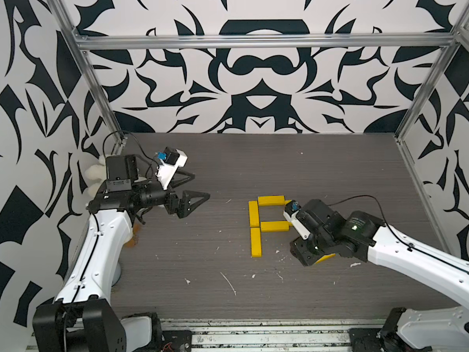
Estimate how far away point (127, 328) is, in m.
0.55
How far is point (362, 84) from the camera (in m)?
1.10
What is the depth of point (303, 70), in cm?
104.8
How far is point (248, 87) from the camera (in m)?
1.10
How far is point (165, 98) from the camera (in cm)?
113.0
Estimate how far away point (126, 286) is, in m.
0.86
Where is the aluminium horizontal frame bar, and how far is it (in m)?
(143, 41), 0.944 m
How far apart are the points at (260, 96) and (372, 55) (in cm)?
40.6
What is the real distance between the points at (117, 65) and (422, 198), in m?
1.19
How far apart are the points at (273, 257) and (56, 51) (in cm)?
89.4
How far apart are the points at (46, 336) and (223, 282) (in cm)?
52.3
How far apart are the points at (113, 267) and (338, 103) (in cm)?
97.7
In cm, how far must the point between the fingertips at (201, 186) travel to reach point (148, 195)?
14.1
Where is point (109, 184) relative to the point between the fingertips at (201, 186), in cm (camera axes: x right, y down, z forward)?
-17.1, -1.4, -13.9
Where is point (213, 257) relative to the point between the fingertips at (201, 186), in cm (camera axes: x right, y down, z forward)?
1.4, 22.8, 14.7
